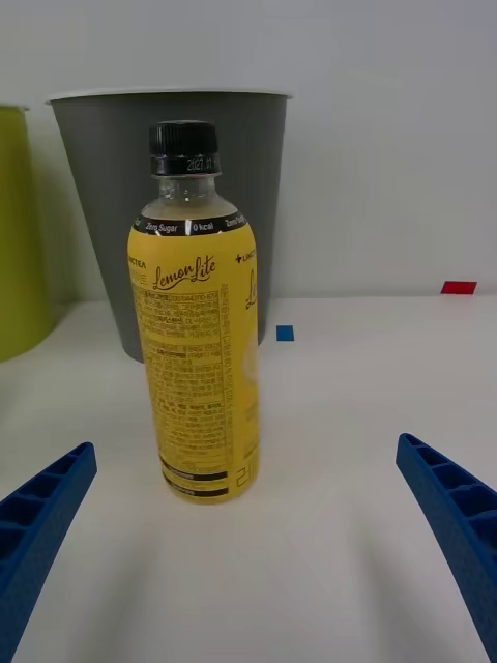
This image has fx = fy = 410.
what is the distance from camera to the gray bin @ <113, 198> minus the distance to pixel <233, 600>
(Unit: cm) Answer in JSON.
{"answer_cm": 11.9}
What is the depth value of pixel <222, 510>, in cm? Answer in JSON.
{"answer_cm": 24.4}
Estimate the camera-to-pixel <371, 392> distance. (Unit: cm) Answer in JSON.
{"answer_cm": 35.0}
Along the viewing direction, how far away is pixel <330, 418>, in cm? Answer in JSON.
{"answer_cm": 32.0}
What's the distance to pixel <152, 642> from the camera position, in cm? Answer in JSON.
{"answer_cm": 18.0}
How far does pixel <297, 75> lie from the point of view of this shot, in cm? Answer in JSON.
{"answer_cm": 42.8}
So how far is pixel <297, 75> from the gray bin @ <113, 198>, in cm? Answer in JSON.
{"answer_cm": 25.7}
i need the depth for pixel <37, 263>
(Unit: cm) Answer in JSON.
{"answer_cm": 42.6}
